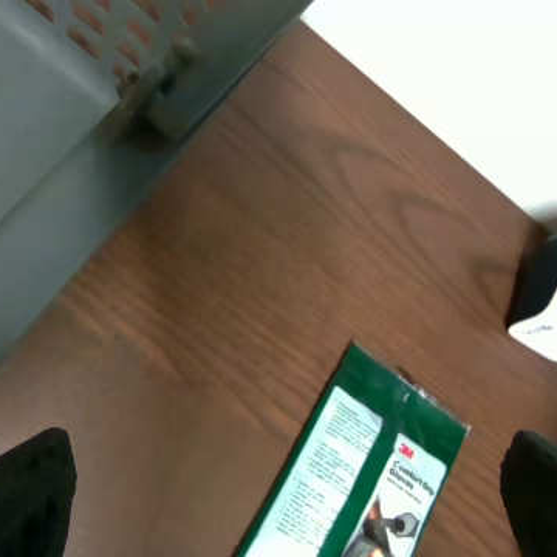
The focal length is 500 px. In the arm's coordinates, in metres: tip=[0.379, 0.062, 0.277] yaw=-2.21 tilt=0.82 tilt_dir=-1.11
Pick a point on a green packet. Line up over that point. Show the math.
Green packet: at (361, 477)
Where the gripper would land: (105, 422)
Error right in the picture ~ 0.196 m
Error up in the picture ~ -0.042 m
Picture right, in the arm's axes = (cos(yaw), sin(yaw)) = (cos(-2.21), sin(-2.21)) = (-0.597, -0.803)
Picture up, in the arm's axes = (-sin(yaw), cos(yaw)) = (0.803, -0.597)
Move = error right * picture right + error up * picture up = 0.196 * (-0.597, -0.803) + (-0.042) * (0.803, -0.597) = (-0.151, -0.132) m
New position = tip + move = (0.379, 0.062) + (-0.151, -0.132) = (0.228, -0.070) m
Length of the move = sqrt((-0.151)**2 + (-0.132)**2) = 0.201 m
Lined up already (within 0.02 m)? 0.201 >= 0.02, so no
